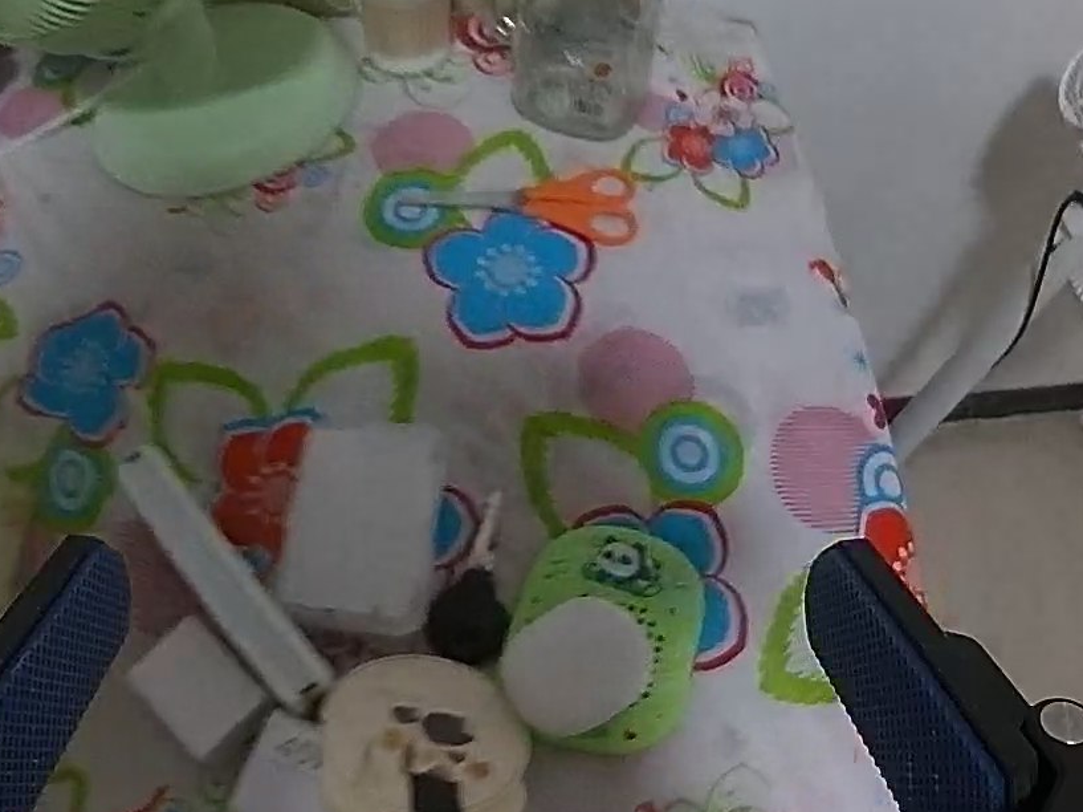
Operator: The long white case at (219,580) is the goal: which vertical direction on screen gets the cream round toy there?
Robot: Up
Operator: If the fingers spread to 3.7 centimetres, is the white block at (358,514) narrow enough for them? Reply YES or NO.
Robot: NO
Operator: With the long white case at (219,580) as the goal, is the required motion of the cream round toy to the left or to the right in the image?
Robot: Left
Operator: If someone slid the cream round toy over to the black key fob, would it travel up or down in the frame?
Robot: Up
Operator: With the white block at (358,514) as the reference, is the green panda gadget to its left or right in the image?
Robot: Right
Operator: If someone slid the green panda gadget over to the white block at (358,514), would it travel up or down in the frame?
Robot: Up
Operator: In comparison with the black key fob, is the long white case at (219,580) positioned left or right in the photo?
Robot: Left
